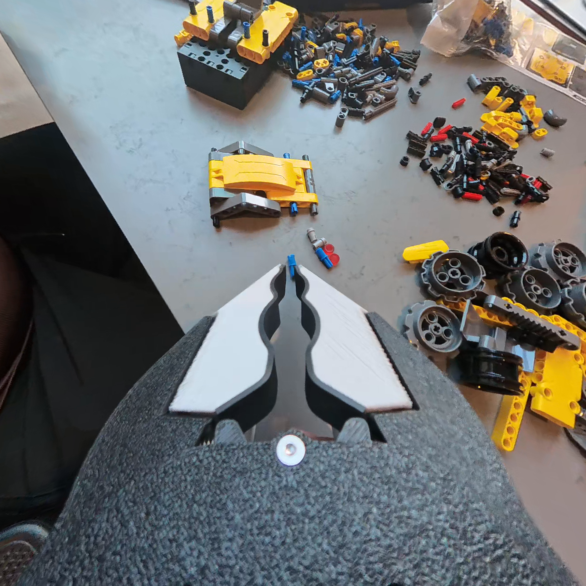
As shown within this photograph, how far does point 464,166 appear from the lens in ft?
0.705

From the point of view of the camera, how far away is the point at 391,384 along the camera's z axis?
0.070 meters

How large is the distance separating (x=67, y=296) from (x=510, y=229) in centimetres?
40.4

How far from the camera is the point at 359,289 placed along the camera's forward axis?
0.573 ft

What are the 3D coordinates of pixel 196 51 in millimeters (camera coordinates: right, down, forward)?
(-78, -194, 197)

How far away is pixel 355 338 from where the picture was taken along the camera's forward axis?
8.6cm

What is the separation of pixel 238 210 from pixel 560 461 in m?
0.260

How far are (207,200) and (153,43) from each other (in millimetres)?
183

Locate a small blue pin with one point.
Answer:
(291, 263)

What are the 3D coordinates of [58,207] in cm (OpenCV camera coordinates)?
(-28.2, -10.3, 29.6)

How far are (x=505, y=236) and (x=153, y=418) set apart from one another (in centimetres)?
23.7

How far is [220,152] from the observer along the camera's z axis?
0.594 ft

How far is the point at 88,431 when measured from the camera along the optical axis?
0.195 m

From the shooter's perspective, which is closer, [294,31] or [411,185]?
[411,185]

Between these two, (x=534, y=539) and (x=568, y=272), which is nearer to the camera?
(x=534, y=539)

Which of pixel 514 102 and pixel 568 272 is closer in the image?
pixel 568 272

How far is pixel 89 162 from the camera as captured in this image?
7.17 inches

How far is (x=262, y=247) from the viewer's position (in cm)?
17.7
